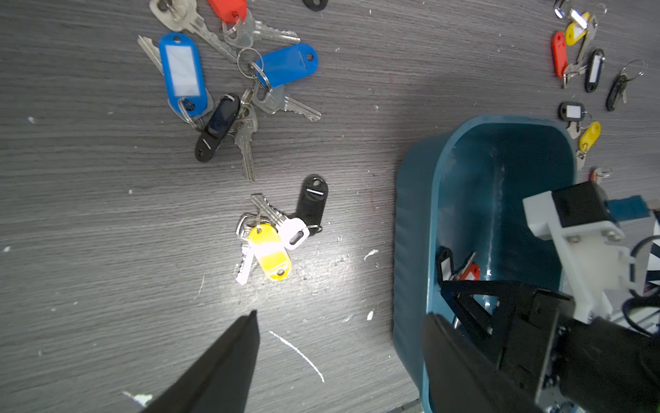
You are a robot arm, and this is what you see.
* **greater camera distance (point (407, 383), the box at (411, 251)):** point (407, 383)
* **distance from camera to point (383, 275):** 23.0 centimetres
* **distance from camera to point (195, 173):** 16.4 centimetres
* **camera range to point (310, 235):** 19.7 centimetres
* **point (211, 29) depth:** 15.6 centimetres
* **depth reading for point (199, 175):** 16.5 centimetres
